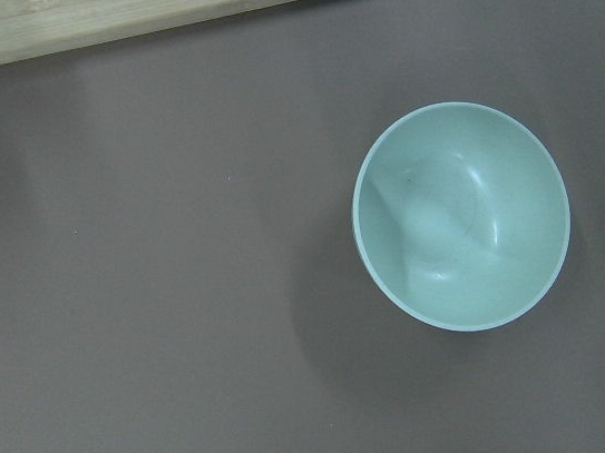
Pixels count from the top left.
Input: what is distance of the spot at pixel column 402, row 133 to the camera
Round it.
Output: roughly 31 centimetres
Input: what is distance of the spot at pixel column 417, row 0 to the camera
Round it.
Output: roughly 37 centimetres
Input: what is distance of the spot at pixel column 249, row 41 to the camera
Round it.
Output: roughly 34 centimetres
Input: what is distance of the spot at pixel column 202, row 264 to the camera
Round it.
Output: roughly 33 centimetres
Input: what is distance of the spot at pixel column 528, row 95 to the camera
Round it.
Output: roughly 38 centimetres
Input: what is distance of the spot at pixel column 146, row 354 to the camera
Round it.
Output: roughly 32 centimetres
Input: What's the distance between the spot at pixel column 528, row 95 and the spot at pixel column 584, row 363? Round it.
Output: roughly 20 centimetres
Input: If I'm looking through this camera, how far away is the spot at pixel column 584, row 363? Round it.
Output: roughly 36 centimetres
